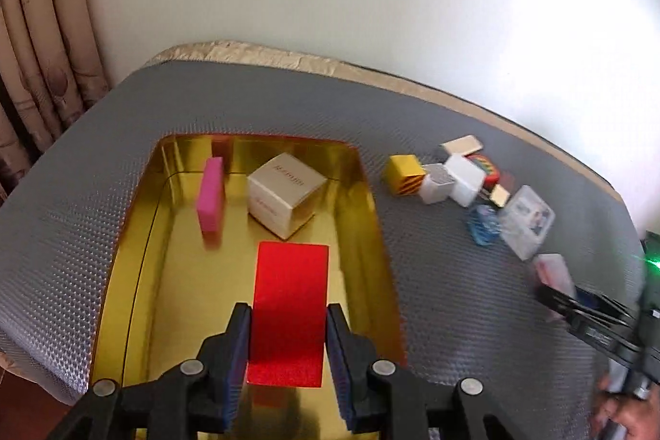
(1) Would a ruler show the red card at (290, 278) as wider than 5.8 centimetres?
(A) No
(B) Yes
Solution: A
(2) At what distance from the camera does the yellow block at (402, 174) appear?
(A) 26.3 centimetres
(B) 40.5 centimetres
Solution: A
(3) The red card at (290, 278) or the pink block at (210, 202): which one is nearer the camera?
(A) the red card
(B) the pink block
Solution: A
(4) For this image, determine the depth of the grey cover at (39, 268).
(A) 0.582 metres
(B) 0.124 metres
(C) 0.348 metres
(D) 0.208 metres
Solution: D
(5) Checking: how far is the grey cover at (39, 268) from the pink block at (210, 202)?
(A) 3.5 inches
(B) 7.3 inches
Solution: B
